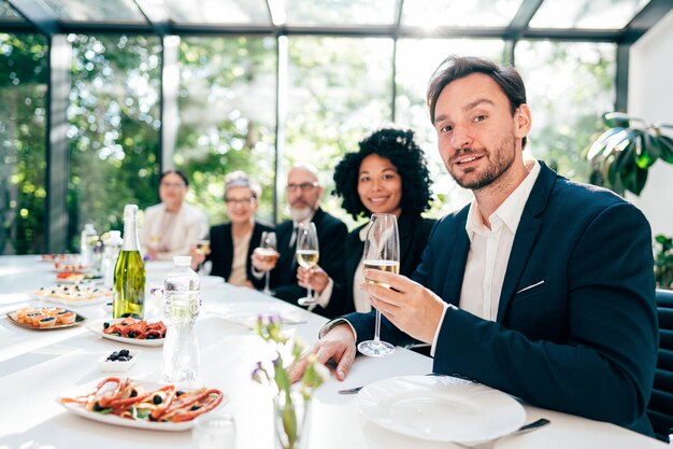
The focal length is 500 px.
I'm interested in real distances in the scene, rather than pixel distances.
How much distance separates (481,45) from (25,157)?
499cm

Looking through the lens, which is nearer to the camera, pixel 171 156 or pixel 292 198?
pixel 292 198

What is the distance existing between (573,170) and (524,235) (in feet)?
13.9

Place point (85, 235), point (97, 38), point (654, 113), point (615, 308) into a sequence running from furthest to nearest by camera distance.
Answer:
1. point (97, 38)
2. point (654, 113)
3. point (85, 235)
4. point (615, 308)

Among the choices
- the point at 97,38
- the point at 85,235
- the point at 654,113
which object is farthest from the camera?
the point at 97,38

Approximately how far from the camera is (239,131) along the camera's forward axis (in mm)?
5844

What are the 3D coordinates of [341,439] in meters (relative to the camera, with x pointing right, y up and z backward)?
(0.01, -0.35, -0.82)

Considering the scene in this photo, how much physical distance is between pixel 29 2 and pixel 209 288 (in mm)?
4302

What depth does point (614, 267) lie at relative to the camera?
1.07 m

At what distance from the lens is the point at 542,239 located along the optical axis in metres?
1.25

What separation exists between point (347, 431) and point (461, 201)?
13.7 feet

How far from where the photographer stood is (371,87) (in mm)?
5410

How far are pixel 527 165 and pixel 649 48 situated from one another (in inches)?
168

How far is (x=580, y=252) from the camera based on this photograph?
115 cm

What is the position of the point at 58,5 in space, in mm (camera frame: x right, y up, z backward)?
(-2896, 2275, -5199)

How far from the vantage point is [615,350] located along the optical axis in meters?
0.99

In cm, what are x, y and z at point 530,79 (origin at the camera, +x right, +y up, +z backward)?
(197, 147, -506)

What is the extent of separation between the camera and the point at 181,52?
18.5 ft

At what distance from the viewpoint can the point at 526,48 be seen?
5.07m

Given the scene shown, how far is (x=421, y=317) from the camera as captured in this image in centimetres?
104

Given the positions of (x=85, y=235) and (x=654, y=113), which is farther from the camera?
(x=654, y=113)

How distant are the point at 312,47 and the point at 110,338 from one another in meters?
4.69

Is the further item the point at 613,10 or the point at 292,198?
the point at 613,10
